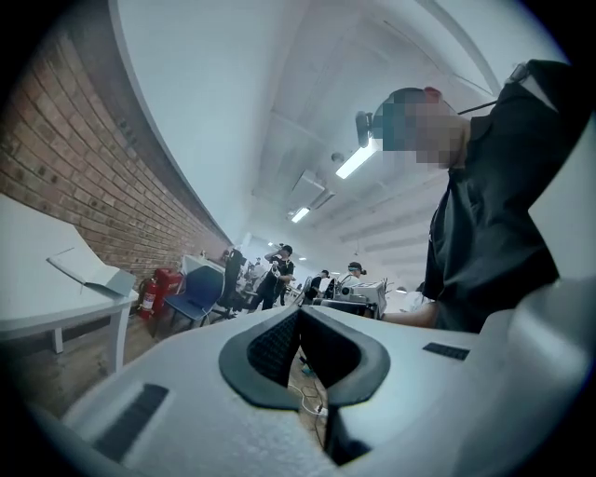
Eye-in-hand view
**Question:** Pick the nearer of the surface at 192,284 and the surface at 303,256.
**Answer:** the surface at 192,284

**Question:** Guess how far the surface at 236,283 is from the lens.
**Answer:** ~6.1 feet

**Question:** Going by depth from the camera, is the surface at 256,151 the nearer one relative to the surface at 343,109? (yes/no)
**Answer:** no

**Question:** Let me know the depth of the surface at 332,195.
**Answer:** ~9.1 feet

